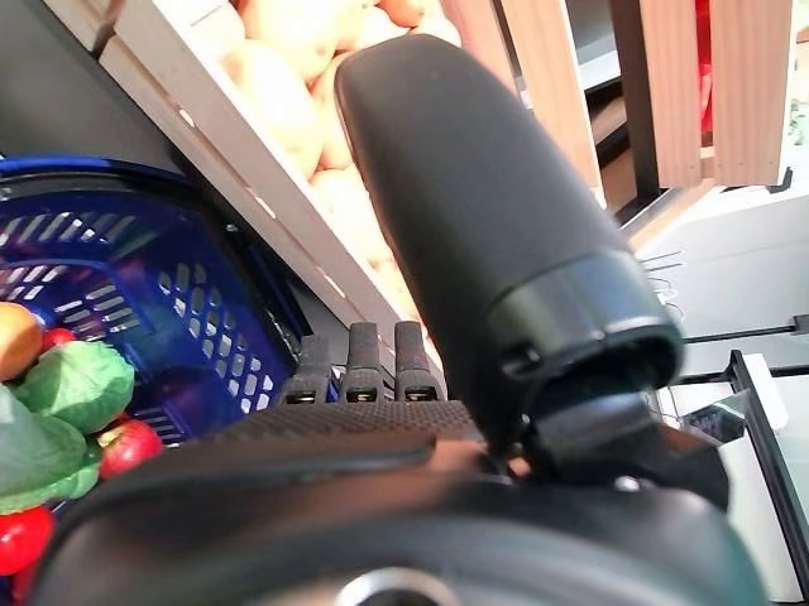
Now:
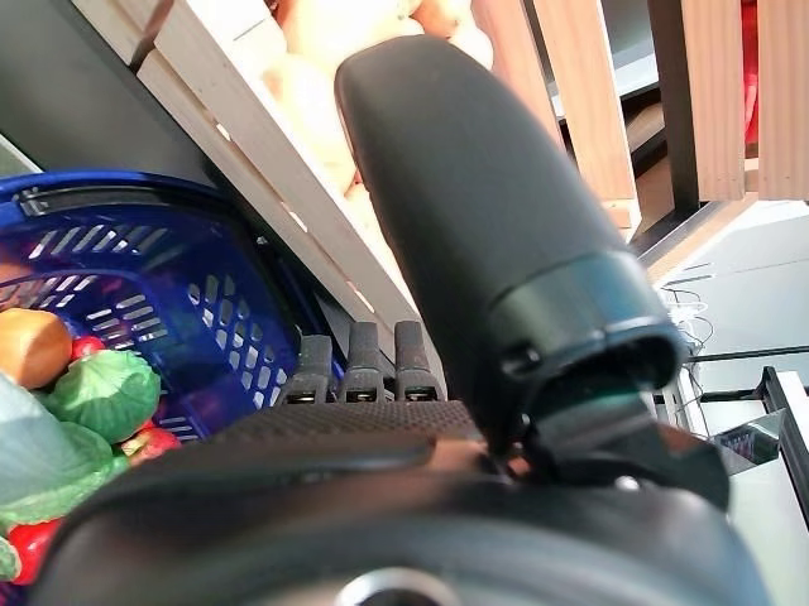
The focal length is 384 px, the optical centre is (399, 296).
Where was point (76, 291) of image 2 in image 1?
[44, 282]
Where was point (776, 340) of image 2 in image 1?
[739, 323]
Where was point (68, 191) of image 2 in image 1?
[31, 177]
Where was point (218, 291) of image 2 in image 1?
[189, 279]
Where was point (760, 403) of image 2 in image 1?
[728, 385]
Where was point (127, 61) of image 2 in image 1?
[88, 47]
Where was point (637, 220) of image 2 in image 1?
[602, 207]
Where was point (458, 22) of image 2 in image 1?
[424, 11]
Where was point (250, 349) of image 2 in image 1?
[224, 337]
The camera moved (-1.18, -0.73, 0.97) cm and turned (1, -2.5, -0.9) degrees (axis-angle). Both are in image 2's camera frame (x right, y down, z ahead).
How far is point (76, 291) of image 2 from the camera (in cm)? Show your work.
In image 1: (44, 282)
Lens distortion: small
Without the rotation = (44, 282) rotated by (-1, 2.5, 0.9) degrees = (74, 284)
Disparity in y = 284 - 291 = -7 px, too small to triangulate
Depth: about 39.4 cm
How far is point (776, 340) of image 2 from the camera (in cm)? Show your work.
In image 1: (739, 323)
Lens distortion: small
Without the rotation = (739, 323) rotated by (-1, 2.5, 0.9) degrees = (770, 337)
Disparity in x = 770 - 776 = -6 px, too small to triangulate
Depth: about 186.4 cm
